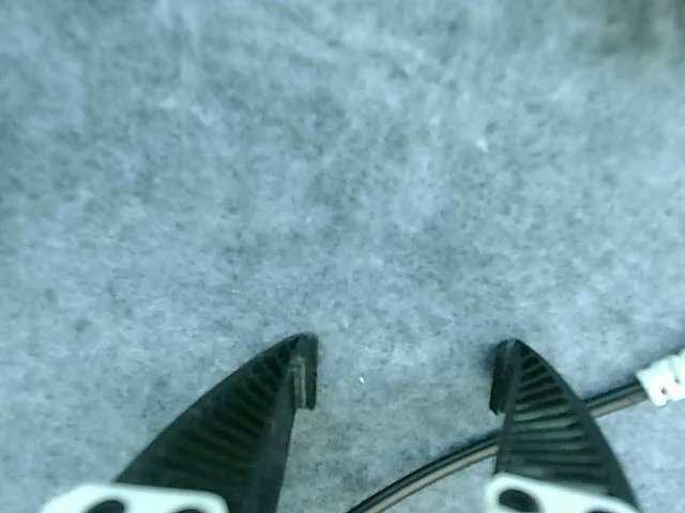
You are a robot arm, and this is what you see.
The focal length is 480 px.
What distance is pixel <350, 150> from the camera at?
4.0 inches
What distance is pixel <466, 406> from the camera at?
5.0 inches
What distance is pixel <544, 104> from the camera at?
3.8 inches
